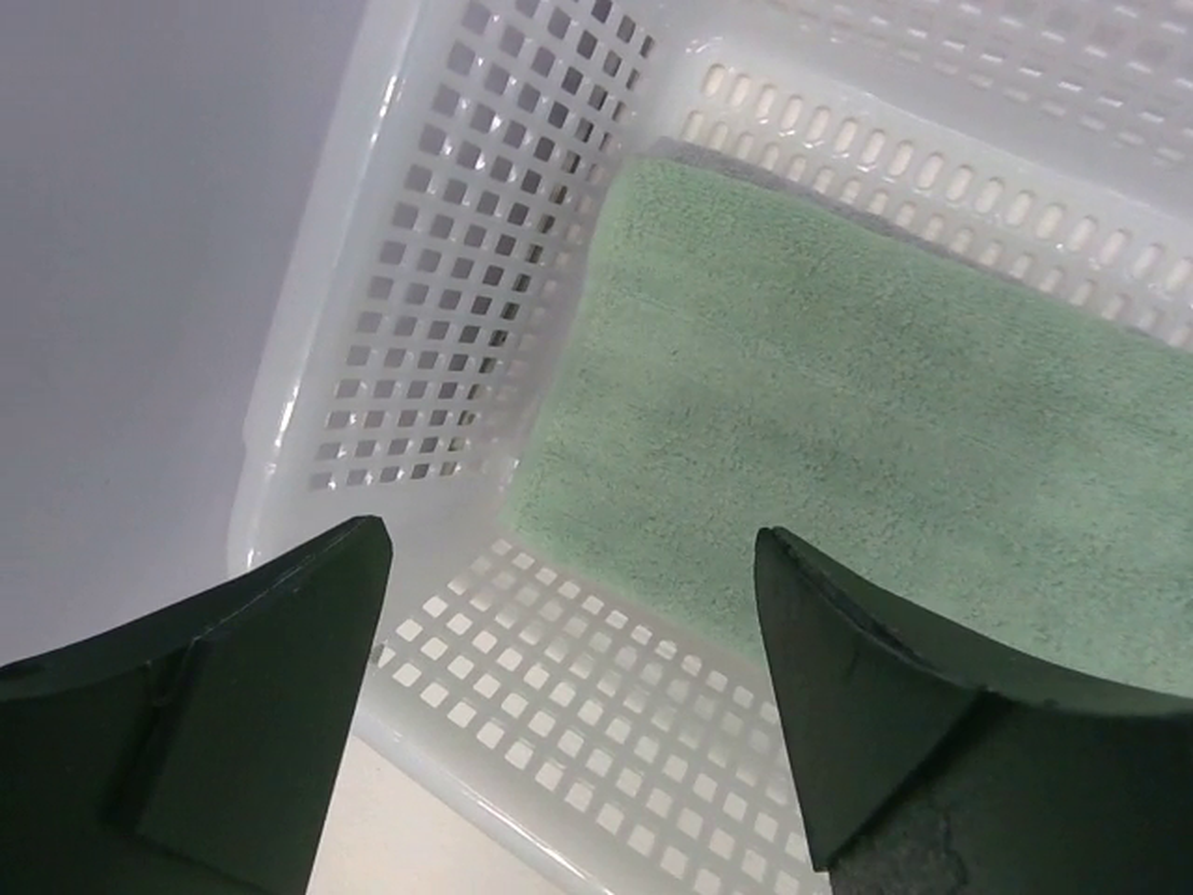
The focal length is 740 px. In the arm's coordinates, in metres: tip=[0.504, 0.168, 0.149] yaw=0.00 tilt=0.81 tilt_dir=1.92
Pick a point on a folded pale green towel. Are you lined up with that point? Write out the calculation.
Folded pale green towel: at (877, 431)
Where the gripper would land if it went straight down: (682, 470)
Gap right in the image ≈ 0.059 m
Gap up in the image ≈ 0.015 m
Image right, in the arm's axes = (cos(yaw), sin(yaw)) = (cos(0.00), sin(0.00)) = (1.000, 0.000)
Image up, in the arm's axes = (-sin(yaw), cos(yaw)) = (0.000, 1.000)
Move = gap right × image right + gap up × image up = 0.059 × (1.000, 0.000) + 0.015 × (0.000, 1.000) = (0.059, 0.015) m
Target = tip + move = (0.504, 0.168) + (0.059, 0.015) = (0.563, 0.183) m
Length of the move = √(0.059² + 0.015²) = 0.061 m
Lined up (within 0.02 m)? 0.061 ≥ 0.02, so no
